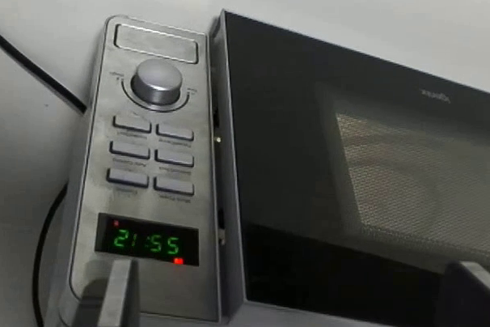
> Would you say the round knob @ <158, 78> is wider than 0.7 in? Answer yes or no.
Yes
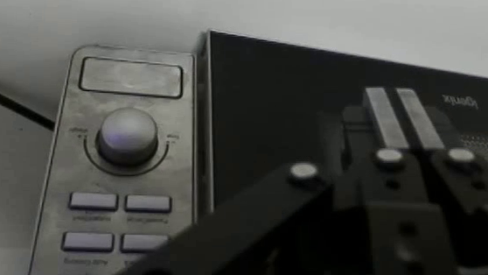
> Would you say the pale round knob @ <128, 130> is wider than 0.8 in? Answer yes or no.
Yes
